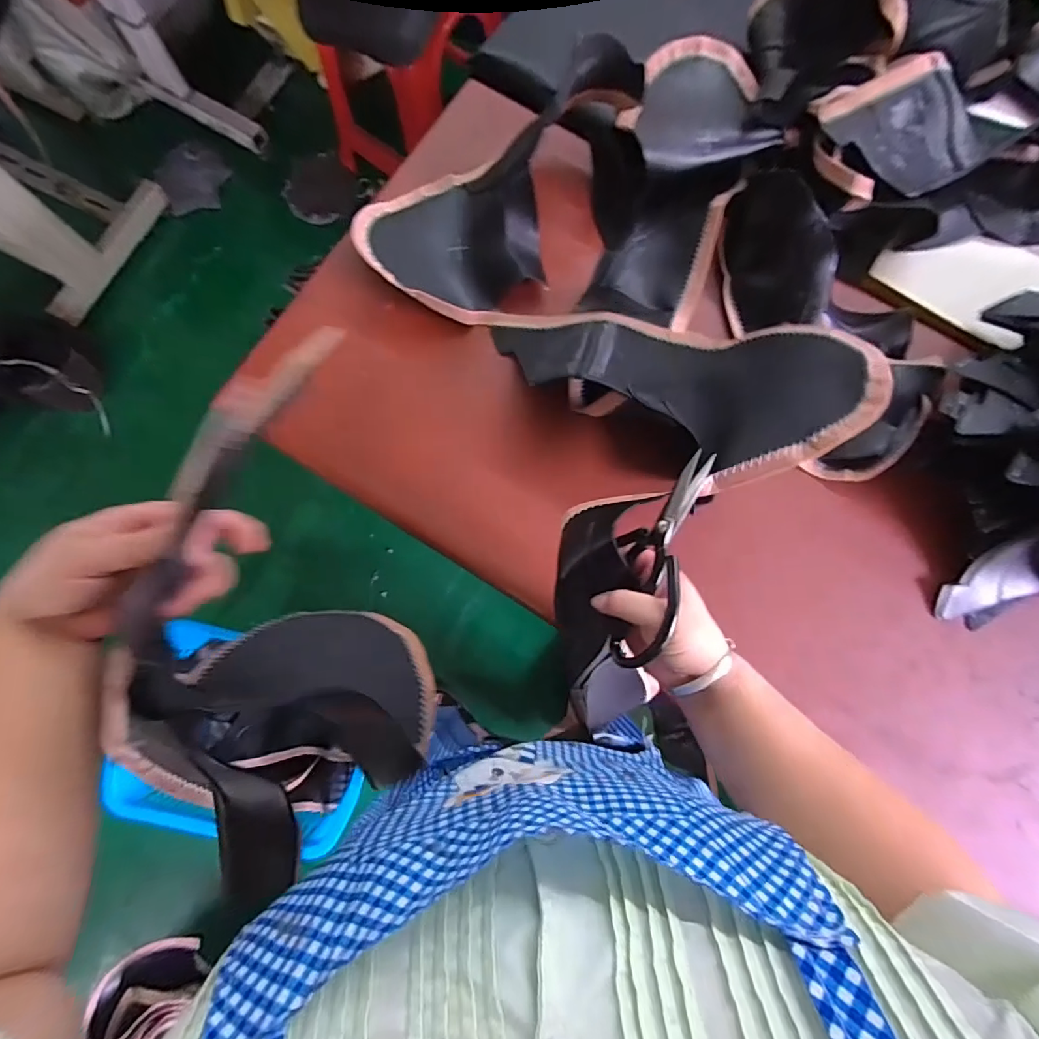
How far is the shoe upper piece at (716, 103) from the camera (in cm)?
59.2
